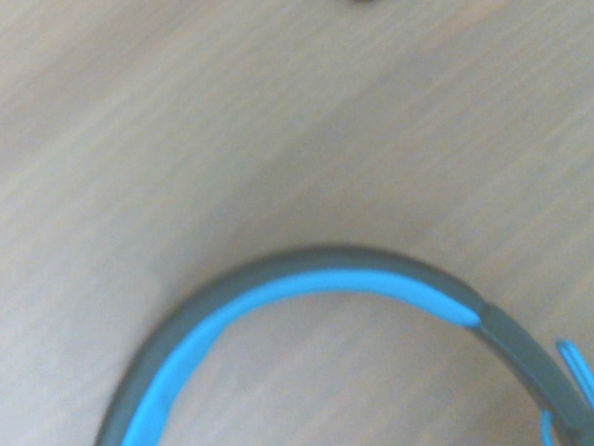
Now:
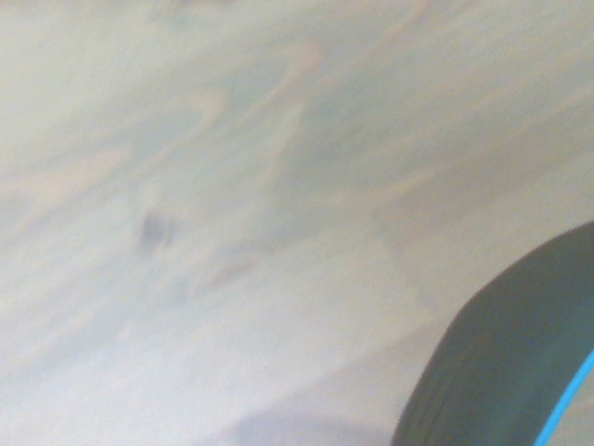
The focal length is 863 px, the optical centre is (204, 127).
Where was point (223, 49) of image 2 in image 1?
out of view
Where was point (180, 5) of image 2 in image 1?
out of view
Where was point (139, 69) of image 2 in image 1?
out of view
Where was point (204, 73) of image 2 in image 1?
out of view
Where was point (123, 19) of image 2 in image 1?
out of view
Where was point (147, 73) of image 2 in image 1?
out of view
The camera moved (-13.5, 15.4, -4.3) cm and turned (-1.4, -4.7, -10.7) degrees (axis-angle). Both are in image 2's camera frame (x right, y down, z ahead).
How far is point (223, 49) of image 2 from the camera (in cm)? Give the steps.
Match in image 1: out of view, so can't triangulate
Depth by eye ≈ 32.1 cm
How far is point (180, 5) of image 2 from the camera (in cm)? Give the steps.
Match in image 1: out of view, so can't triangulate
Depth by eye ≈ 32.7 cm
